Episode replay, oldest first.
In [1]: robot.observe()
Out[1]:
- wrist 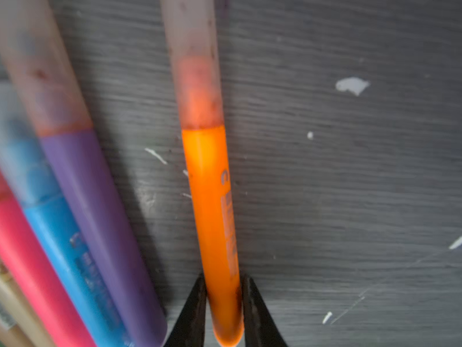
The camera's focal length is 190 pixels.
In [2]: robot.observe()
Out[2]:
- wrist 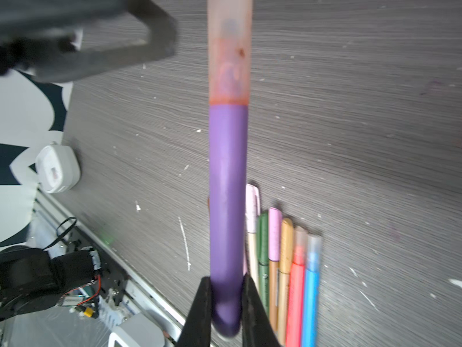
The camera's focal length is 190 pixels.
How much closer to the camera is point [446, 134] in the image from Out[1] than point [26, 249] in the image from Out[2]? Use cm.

21.3cm

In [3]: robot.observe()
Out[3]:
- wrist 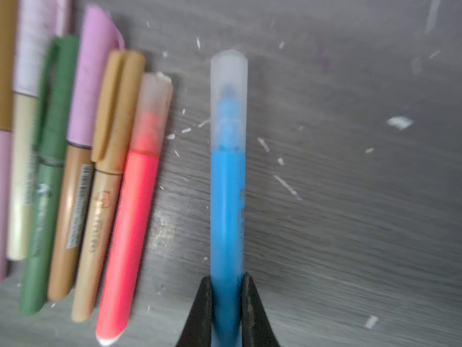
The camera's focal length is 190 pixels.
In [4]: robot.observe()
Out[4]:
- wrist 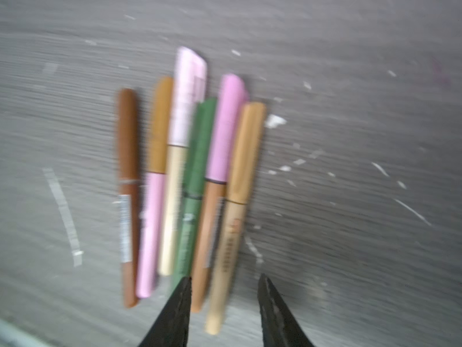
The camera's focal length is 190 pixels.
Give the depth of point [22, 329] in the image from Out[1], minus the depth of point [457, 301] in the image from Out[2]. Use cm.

-8.9cm

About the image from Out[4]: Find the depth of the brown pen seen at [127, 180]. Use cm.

About 13.0cm

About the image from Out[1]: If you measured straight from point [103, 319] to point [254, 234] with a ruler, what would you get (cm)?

About 7.2cm

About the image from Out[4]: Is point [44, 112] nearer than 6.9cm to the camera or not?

No

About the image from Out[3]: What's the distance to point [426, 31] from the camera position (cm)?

About 10.9cm

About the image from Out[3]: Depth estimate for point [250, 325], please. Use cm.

About 6.3cm

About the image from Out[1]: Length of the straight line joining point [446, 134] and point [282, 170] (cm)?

About 7.2cm

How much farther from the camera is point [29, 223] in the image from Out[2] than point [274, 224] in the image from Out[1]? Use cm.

44.7cm

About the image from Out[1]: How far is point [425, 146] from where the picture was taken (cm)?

About 8.5cm

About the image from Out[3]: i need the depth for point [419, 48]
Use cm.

About 10.9cm

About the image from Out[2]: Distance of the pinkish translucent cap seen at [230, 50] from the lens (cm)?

About 6.1cm

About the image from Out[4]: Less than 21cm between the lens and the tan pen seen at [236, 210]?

Yes

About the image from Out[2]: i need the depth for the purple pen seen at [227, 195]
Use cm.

About 7.1cm

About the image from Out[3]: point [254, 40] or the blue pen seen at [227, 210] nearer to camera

The blue pen seen at [227, 210]

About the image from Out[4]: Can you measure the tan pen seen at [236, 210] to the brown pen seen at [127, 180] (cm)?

About 7.6cm

